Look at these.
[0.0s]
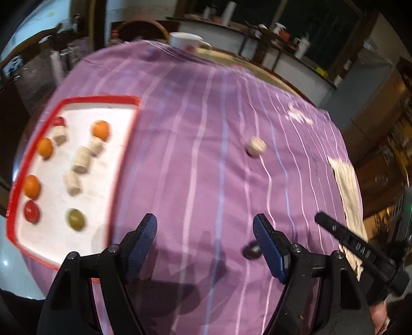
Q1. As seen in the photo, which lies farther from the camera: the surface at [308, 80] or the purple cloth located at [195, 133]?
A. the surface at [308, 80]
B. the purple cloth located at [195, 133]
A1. A.

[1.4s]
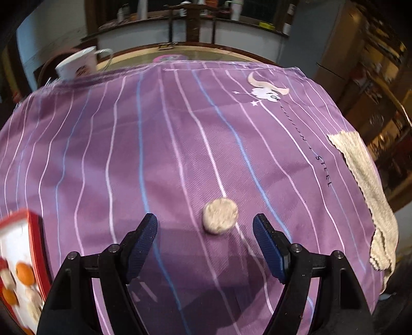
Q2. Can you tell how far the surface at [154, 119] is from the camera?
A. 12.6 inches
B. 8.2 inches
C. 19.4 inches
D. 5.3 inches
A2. B.

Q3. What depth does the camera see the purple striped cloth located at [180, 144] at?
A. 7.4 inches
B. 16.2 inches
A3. A.

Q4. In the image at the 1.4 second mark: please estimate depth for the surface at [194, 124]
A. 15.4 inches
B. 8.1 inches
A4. B.

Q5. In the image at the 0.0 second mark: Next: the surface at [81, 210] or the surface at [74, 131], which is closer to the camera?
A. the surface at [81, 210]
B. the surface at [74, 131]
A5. A.

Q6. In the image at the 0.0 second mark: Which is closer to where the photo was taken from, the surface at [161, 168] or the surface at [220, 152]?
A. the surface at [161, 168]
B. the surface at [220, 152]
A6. A.

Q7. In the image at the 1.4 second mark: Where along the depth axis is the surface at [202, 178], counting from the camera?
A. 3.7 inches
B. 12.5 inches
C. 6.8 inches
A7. C.

